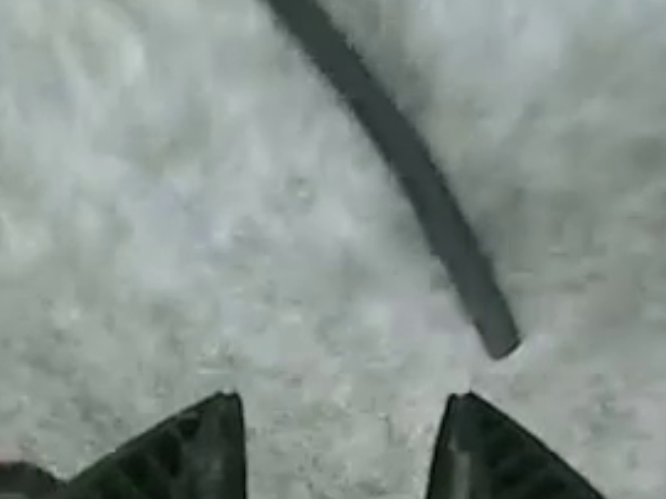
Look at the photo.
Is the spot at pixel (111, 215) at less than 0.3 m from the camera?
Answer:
Yes.
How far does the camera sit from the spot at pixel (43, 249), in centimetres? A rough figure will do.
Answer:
15 cm.
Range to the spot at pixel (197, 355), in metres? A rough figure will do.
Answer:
0.16 m.
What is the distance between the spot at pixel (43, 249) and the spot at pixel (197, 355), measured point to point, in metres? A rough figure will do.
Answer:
0.03 m.
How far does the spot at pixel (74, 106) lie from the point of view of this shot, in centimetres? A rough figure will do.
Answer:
14 cm.
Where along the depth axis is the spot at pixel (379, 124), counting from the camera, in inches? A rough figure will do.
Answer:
5 in.
